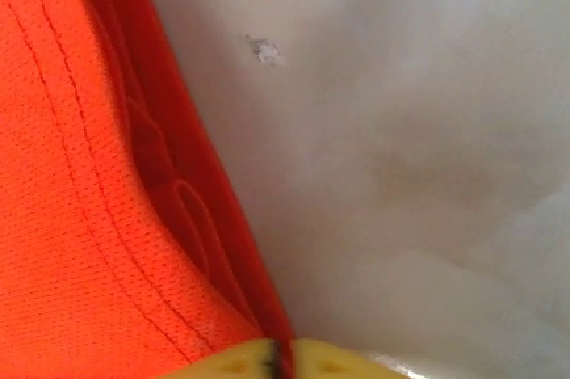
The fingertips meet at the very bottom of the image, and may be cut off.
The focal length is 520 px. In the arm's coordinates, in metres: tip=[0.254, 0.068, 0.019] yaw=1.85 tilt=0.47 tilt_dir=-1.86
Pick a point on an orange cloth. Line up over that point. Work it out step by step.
Orange cloth: pixel (55, 235)
Spot straight below the gripper: (307, 335)
Error right in the picture ≈ -0.055 m
Error up in the picture ≈ 0.017 m
Picture right, in the arm's axes = (cos(yaw), sin(yaw)) = (cos(1.85), sin(1.85)) = (-0.276, 0.961)
Picture up, in the arm's axes = (-sin(yaw), cos(yaw)) = (-0.961, -0.276)
Move = error right × picture right + error up × picture up = -0.055 × (-0.276, 0.961) + 0.017 × (-0.961, -0.276) = (-0.001, -0.058) m
New position = tip + move = (0.254, 0.068) + (-0.001, -0.058) = (0.253, 0.010) m
Length of the move = √((-0.001)² + (-0.058)²) = 0.058 m
Already lined up (within 0.02 m)? 0.058 ≥ 0.02, so no
